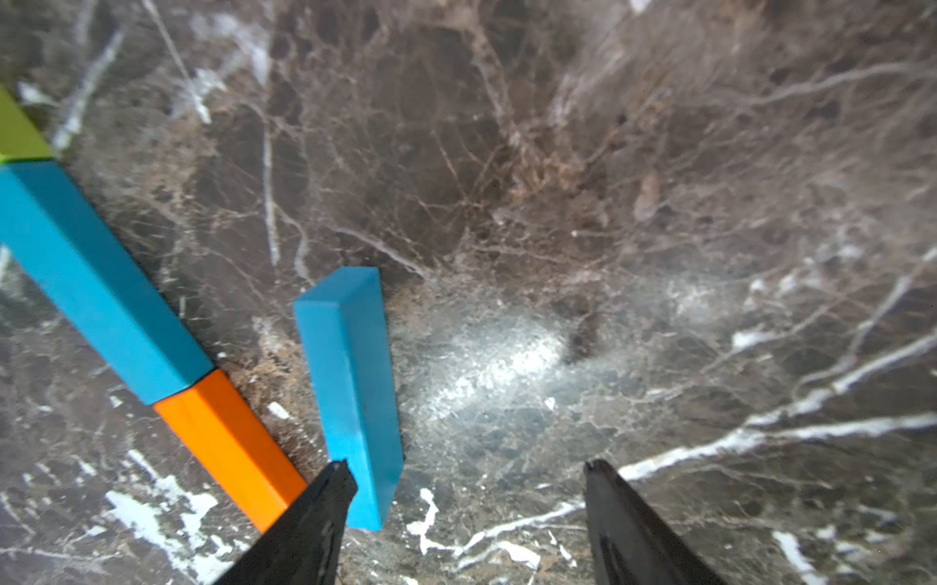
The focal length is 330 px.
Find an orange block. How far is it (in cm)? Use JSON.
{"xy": [206, 413], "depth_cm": 13.9}
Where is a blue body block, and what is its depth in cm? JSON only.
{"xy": [105, 293], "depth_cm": 12.1}
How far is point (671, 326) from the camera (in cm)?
10.8
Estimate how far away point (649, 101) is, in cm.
8.6
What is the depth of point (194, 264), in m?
0.129
